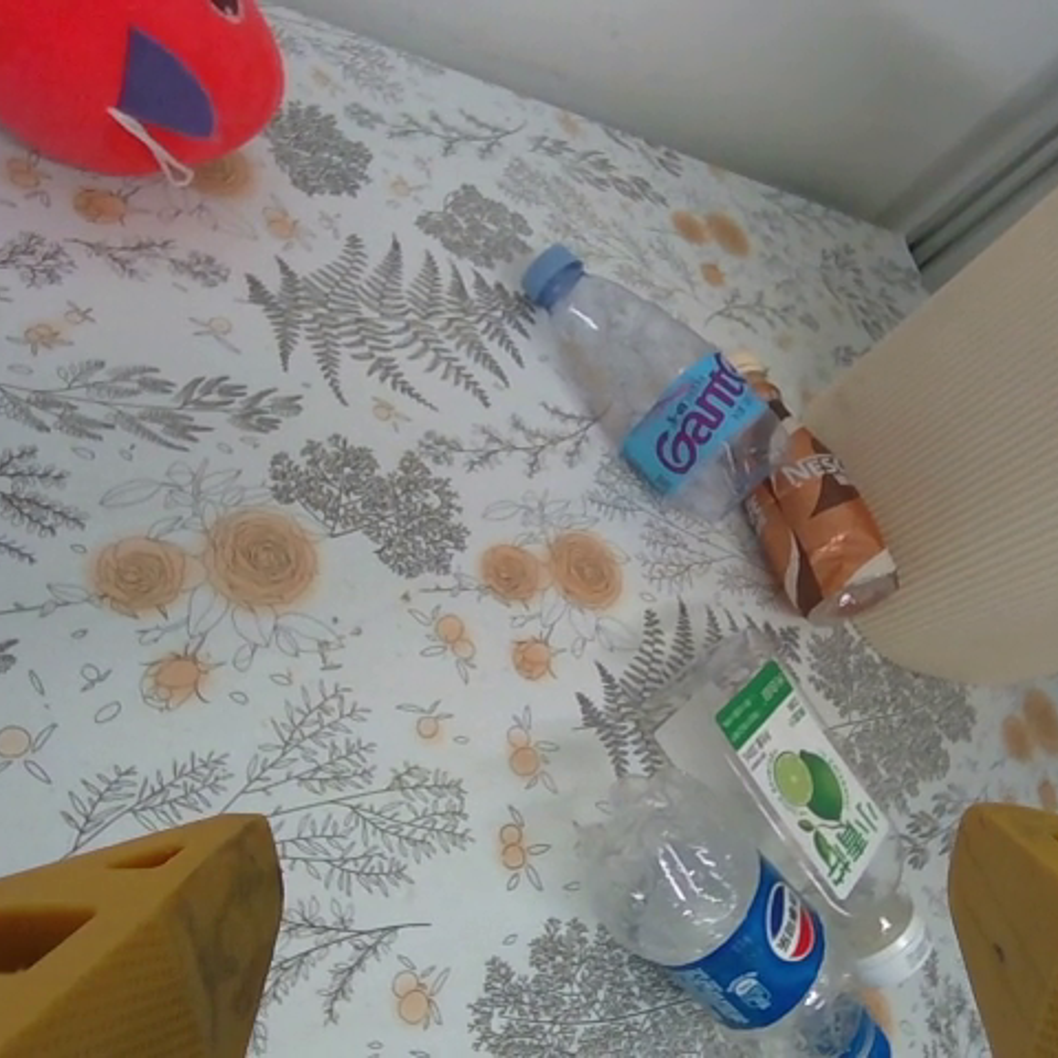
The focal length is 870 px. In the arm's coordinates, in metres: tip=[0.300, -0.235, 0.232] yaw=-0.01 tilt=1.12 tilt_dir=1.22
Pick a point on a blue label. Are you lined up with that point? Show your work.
Blue label: at (710, 402)
Spot straight below the gripper: (186, 1000)
Error right in the image ≈ 0.162 m
Error up in the image ≈ 0.251 m
Image right, in the arm's axes = (cos(yaw), sin(yaw)) = (cos(-0.01), sin(-0.01)) = (1.000, -0.010)
Image up, in the arm's axes = (-sin(yaw), cos(yaw)) = (0.010, 1.000)
Move = error right * image right + error up * image up = 0.162 * (1.000, -0.010) + 0.251 * (0.010, 1.000) = (0.165, 0.249) m
Target = tip + move = (0.300, -0.235) + (0.165, 0.249) = (0.465, 0.014) m
Distance to move = sqrt(0.165^2 + 0.249^2) = 0.299 m
Lined up (within 0.02 m)? 0.299 >= 0.02, so no
